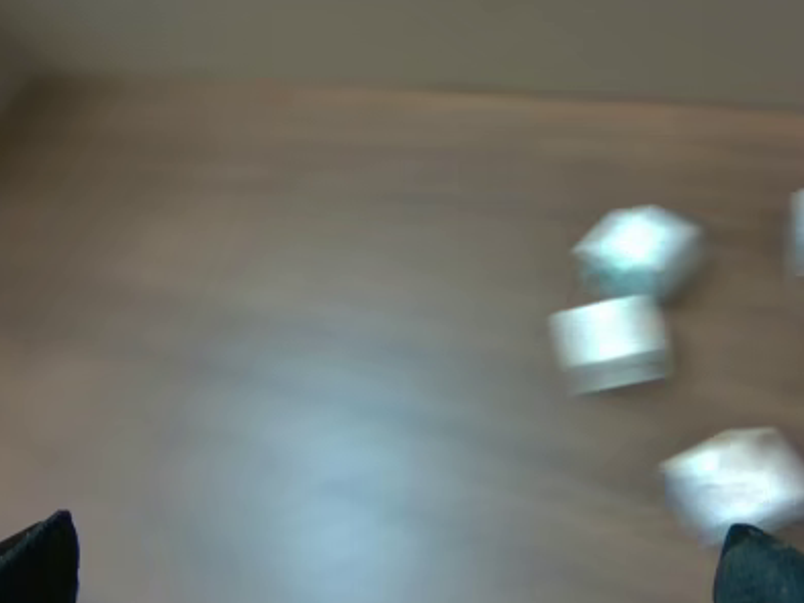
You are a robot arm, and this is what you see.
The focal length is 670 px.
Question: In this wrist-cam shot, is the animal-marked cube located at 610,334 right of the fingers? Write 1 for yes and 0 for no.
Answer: 1

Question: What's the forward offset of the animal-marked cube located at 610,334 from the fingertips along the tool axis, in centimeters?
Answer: about 18.9 cm

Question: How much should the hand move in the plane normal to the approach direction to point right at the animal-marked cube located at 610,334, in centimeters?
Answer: 9.2 cm to the right / 5.7 cm down

